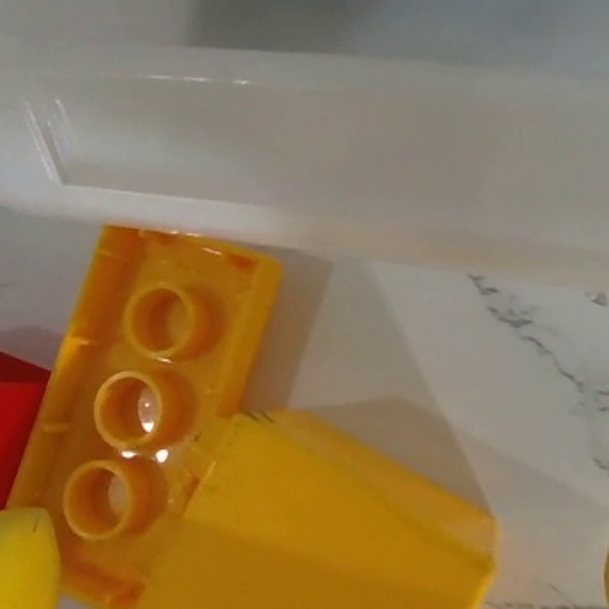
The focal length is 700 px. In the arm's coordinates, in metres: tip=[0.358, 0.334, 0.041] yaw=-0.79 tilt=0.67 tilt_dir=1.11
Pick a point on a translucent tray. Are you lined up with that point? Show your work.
Translucent tray: at (383, 170)
Spot straight below the gripper: (333, 550)
Gap right in the picture ≈ 0.010 m
Gap up in the picture ≈ 0.047 m
Picture right, in the arm's axes = (cos(yaw), sin(yaw)) = (cos(-0.79), sin(-0.79)) = (0.704, -0.710)
Picture up, in the arm's axes = (-sin(yaw), cos(yaw)) = (0.710, 0.704)
Move = gap right * picture right + gap up * picture up = 0.010 * (0.704, -0.710) + 0.047 * (0.710, 0.704) = (0.040, 0.026) m
Goal = tip + move = (0.358, 0.334) + (0.040, 0.026) = (0.398, 0.360) m
Distance to move = sqrt(0.040^2 + 0.026^2) = 0.048 m
Lined up (within 0.02 m)? 0.048 >= 0.02, so no
